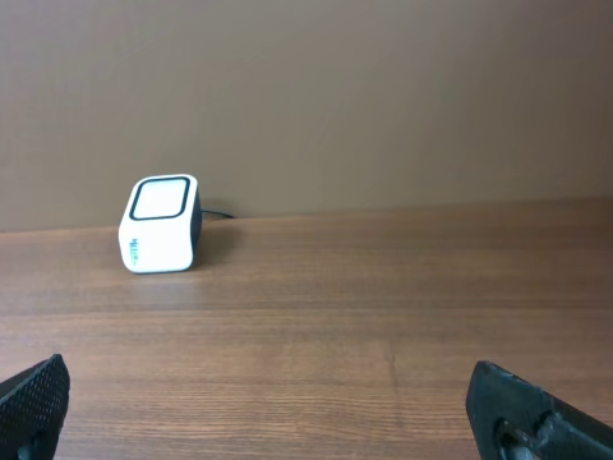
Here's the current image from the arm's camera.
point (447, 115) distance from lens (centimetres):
58.1
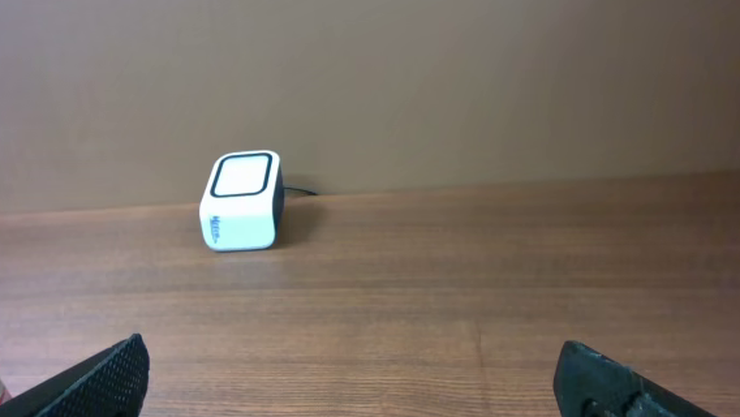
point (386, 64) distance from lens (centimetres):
56.2
